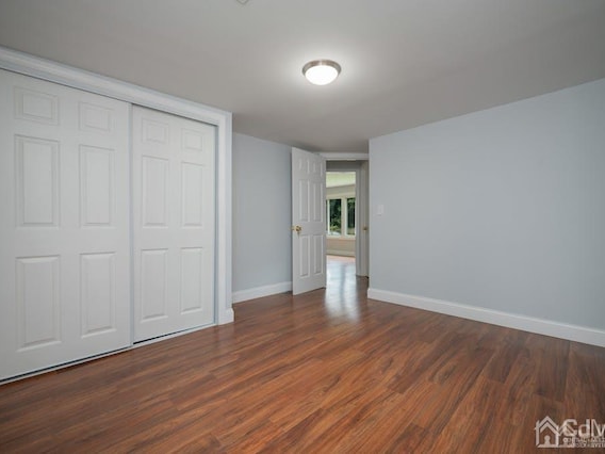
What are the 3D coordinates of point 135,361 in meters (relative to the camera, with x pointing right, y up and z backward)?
(-1.34, -1.09, -2.30)

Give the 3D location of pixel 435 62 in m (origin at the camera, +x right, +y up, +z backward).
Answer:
(1.02, 1.27, -2.18)

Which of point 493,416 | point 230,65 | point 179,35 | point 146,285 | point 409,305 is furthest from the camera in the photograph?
point 409,305

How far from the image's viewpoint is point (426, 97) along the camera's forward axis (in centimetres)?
280

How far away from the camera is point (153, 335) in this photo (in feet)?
8.85

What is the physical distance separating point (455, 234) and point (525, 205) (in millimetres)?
738

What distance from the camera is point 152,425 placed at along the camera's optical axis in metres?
1.55

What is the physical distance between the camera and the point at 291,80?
2.49 metres

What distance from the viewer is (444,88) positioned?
2.61 meters

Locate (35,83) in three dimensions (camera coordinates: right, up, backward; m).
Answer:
(-1.98, 1.06, -2.12)

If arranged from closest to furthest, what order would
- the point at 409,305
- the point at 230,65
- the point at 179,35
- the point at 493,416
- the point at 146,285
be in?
the point at 493,416
the point at 179,35
the point at 230,65
the point at 146,285
the point at 409,305

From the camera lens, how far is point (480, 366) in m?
2.15

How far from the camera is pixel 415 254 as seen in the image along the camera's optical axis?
12.1ft

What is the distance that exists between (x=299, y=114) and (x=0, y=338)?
3190 mm

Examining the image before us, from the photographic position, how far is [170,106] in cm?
276

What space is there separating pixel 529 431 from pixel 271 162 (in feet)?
12.9

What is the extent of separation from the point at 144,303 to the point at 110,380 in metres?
0.75

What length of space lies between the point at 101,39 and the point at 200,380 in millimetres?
2437

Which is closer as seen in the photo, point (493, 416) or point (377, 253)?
point (493, 416)

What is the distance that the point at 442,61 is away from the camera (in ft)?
7.10

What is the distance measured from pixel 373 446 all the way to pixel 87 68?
3.23m

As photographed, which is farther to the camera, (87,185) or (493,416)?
(87,185)

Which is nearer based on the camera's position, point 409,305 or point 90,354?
point 90,354
